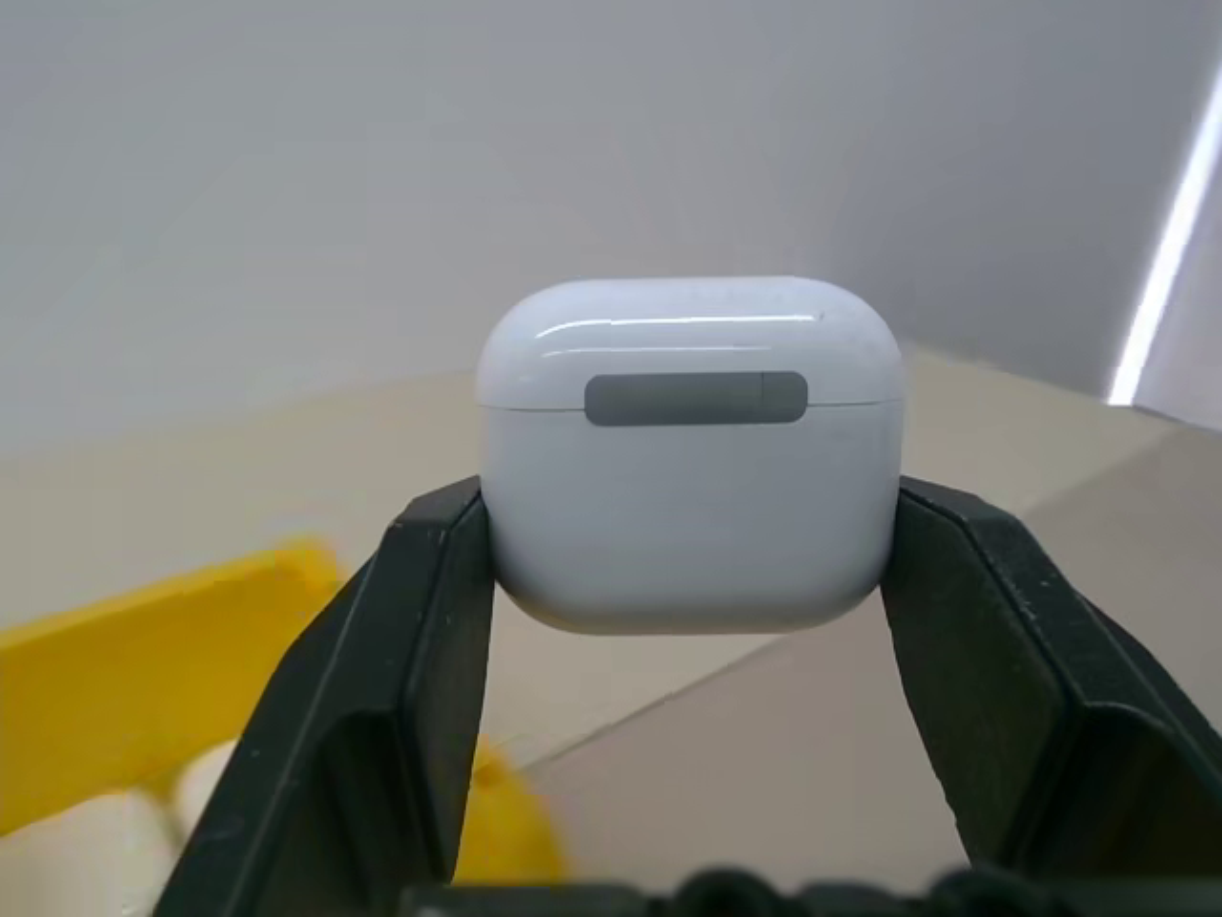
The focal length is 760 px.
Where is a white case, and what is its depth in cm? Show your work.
Pixel: (690, 472)
Edges: (484, 454), (898, 454)
Apparent size = 898 - 484 = 414 px
True size ≈ 4.7 cm
Depth = focal length * true size / apparent size = 760 * 4.7 / 414 = 8.6 cm
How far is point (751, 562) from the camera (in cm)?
8.6
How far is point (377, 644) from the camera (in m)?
0.06
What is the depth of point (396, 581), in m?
0.07
